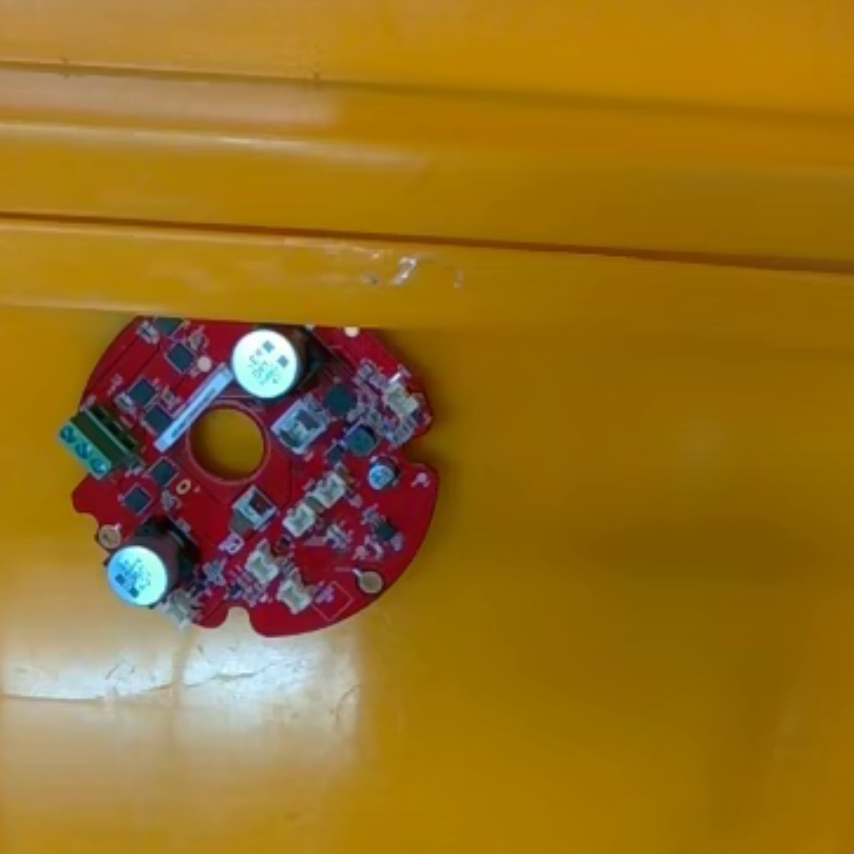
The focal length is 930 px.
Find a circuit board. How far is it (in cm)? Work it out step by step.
Location: (335, 504)
Endpoints: (83, 467), (435, 491)
Apparent size = √((435 - 83)² + (491 - 467)²) = 353 px
Actual size ≈ 8.6 cm
Distance from the camera = focal length × actual size / apparent size = 930 × 8.6 / 353 = 22.7 cm
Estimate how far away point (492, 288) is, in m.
0.156
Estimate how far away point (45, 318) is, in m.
0.226
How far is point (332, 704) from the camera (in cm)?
27.3
